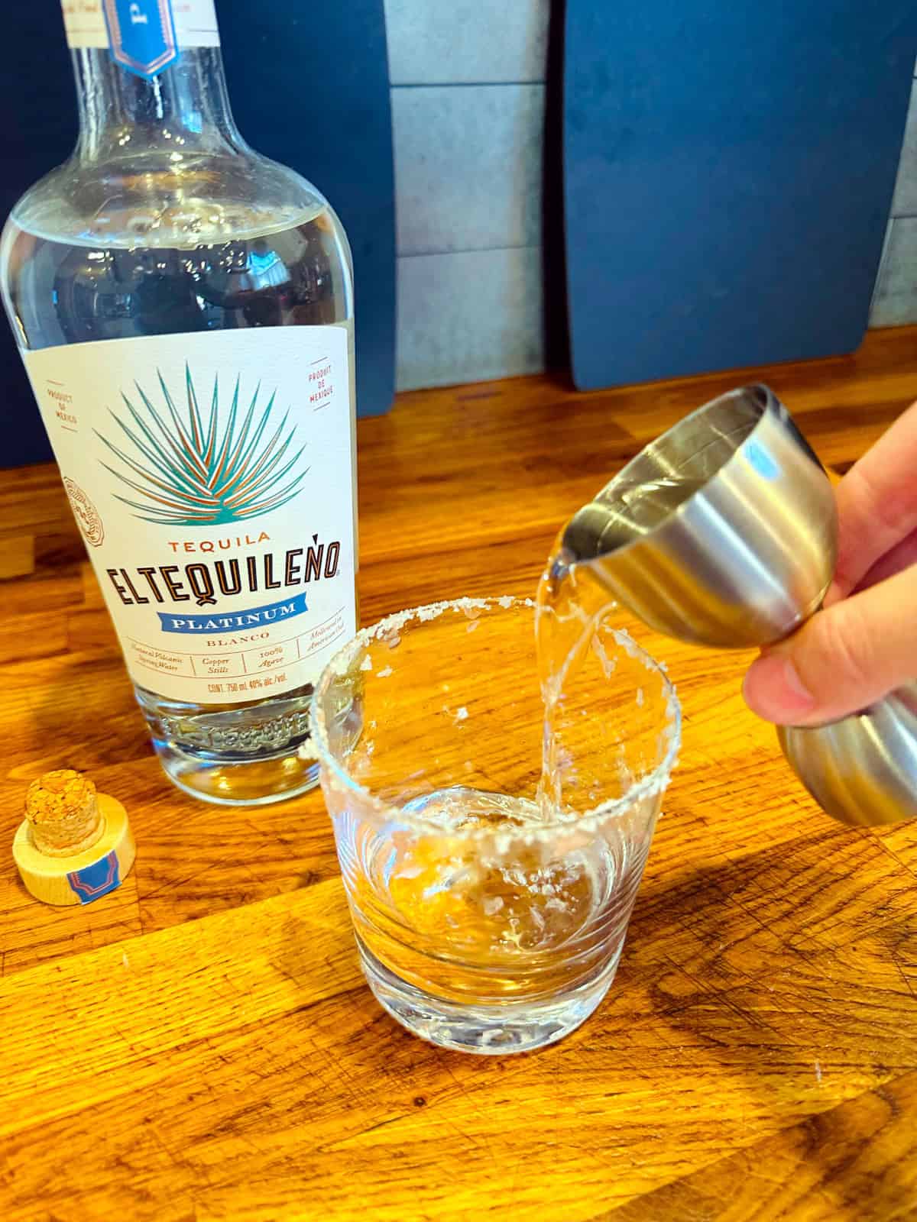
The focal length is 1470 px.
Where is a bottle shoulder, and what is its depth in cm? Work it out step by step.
Location: (166, 198)
Opposite edges: (15, 205), (321, 193)
Apparent span = sqrt((321 - 15)^2 + (205 - 193)^2) = 306 px
Real span ≈ 8.2 cm
Distance = focal length * real span / apparent span = 1470 * 8.2 / 306 = 39.4 cm
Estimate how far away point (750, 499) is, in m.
0.314
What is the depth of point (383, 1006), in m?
0.370
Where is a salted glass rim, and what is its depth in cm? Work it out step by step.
Location: (478, 832)
Opposite edges: (313, 704), (676, 751)
Apparent span = sqrt((676 - 313)^2 + (751 - 704)^2) = 366 px
Real span ≈ 8.5 cm
Distance = focal length * real span / apparent span = 1470 * 8.5 / 366 = 34.1 cm
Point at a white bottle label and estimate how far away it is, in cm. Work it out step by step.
Location: (212, 500)
Opposite edges: (168, 335), (267, 694)
Apparent span = sqrt((267 - 168)^2 + (694 - 335)^2) = 372 px
Real span ≈ 9.8 cm
Distance = focal length * real span / apparent span = 1470 * 9.8 / 372 = 38.7 cm
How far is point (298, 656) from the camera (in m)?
0.415
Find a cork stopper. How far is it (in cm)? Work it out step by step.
Location: (64, 813)
Opposite edges: (56, 769), (71, 855)
Apparent span = sqrt((71 - 56)^2 + (855 - 769)^2) = 87 px
Real span ≈ 2.4 cm
Distance = focal length * real span / apparent span = 1470 * 2.4 / 87 = 40.6 cm
